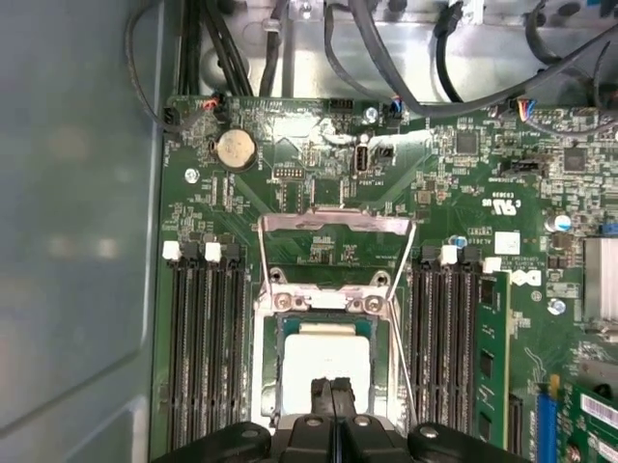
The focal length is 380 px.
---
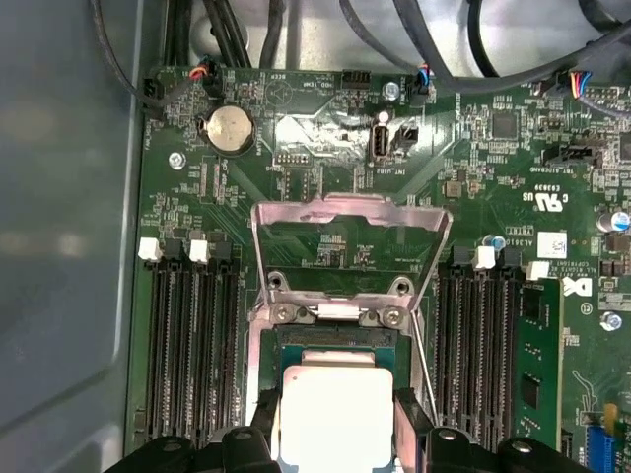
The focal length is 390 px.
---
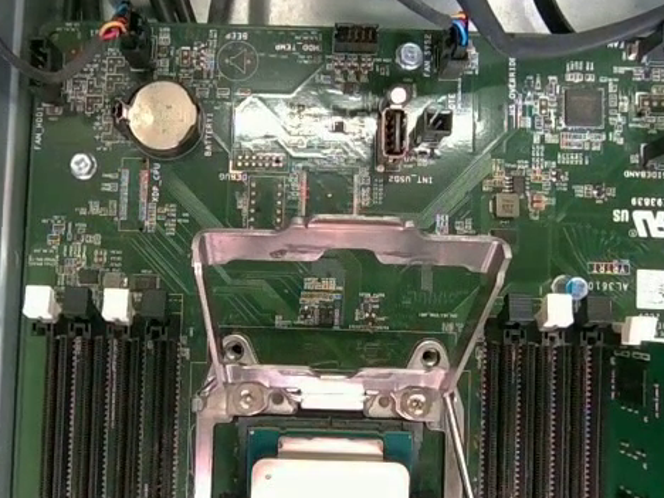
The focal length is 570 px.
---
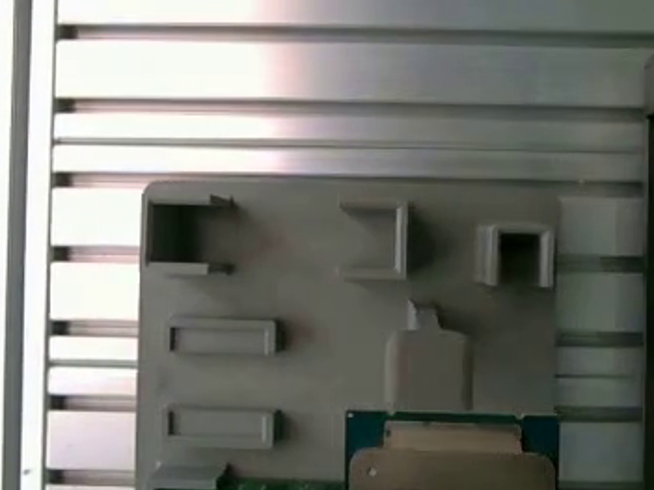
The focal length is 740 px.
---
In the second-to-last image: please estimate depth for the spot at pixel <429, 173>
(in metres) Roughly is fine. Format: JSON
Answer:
{"value_m": 0.17}
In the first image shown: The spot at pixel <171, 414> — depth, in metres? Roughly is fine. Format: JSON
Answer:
{"value_m": 0.20}
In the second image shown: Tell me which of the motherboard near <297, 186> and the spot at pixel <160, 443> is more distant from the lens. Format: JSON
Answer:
{"value": "motherboard near <297, 186>"}
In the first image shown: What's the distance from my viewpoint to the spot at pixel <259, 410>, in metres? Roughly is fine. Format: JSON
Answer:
{"value_m": 0.20}
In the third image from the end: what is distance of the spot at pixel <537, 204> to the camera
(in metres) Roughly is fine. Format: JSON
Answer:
{"value_m": 0.17}
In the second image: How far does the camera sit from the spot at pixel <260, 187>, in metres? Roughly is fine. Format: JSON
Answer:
{"value_m": 0.17}
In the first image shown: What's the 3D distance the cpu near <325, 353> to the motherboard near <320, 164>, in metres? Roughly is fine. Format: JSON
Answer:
{"value_m": 0.10}
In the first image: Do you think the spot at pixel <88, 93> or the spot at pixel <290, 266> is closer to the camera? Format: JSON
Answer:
{"value": "spot at pixel <88, 93>"}
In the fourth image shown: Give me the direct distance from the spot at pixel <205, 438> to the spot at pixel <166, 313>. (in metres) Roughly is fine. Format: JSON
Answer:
{"value_m": 0.07}
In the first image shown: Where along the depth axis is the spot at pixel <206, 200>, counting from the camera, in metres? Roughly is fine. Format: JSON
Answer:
{"value_m": 0.20}
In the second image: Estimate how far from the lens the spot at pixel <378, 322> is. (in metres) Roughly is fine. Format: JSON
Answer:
{"value_m": 0.16}
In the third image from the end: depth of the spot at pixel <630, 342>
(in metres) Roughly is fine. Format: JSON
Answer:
{"value_m": 0.17}
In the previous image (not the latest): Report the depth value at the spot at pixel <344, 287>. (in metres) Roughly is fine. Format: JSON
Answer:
{"value_m": 0.16}
